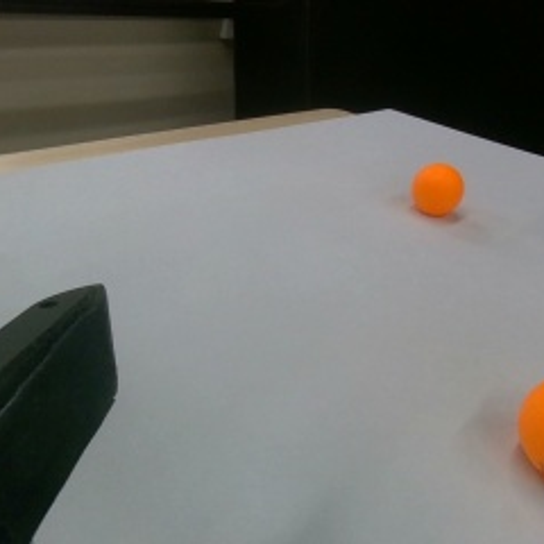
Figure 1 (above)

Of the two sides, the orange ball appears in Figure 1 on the right.
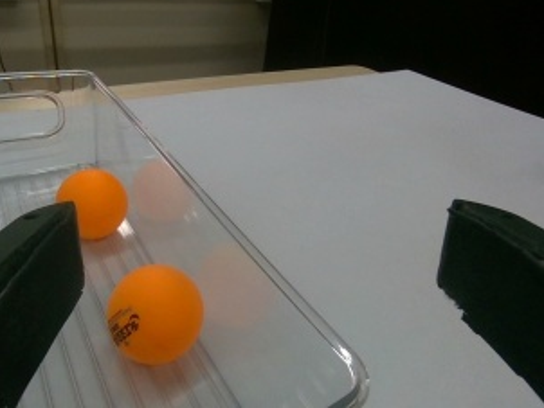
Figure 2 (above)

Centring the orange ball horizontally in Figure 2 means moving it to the right.
